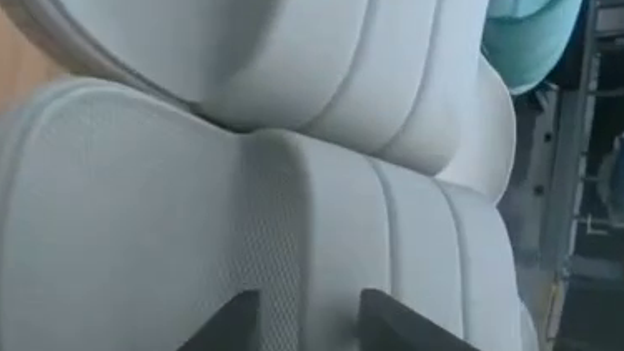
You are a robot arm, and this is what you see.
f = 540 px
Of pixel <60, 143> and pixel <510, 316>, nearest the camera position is pixel <60, 143>.
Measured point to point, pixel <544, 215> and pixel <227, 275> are 2.753 metres apart.
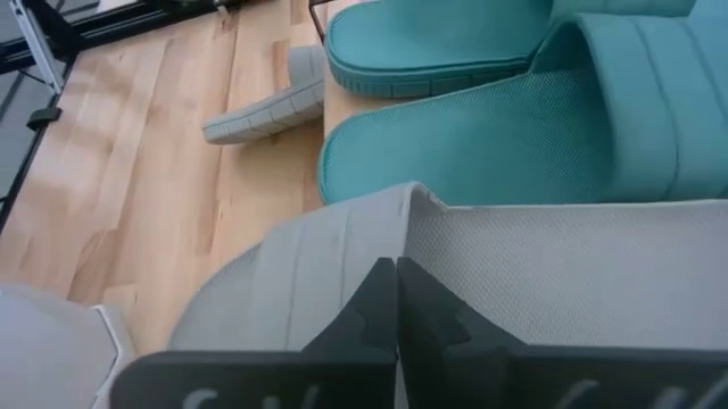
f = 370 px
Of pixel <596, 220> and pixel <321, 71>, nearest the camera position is pixel <596, 220>.
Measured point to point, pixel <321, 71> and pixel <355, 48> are 0.142 metres apart.
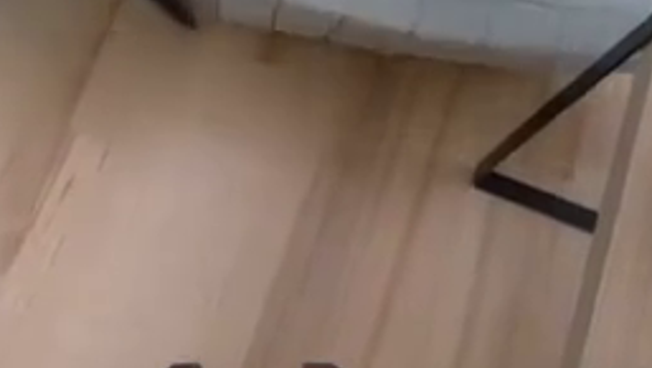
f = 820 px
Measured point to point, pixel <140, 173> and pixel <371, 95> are 0.118 metres apart.
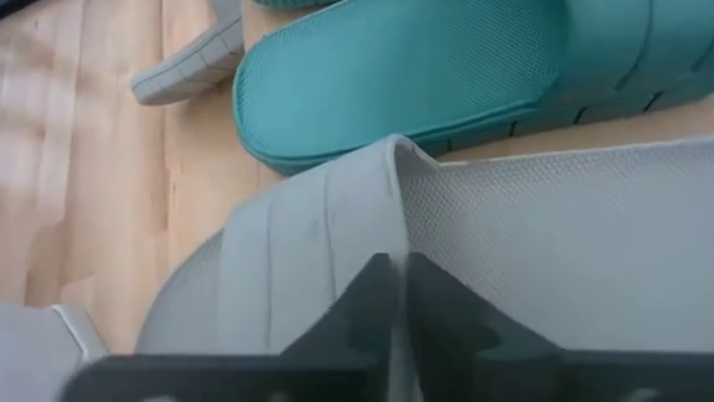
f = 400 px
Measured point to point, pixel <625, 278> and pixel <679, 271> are 0.018 metres apart.
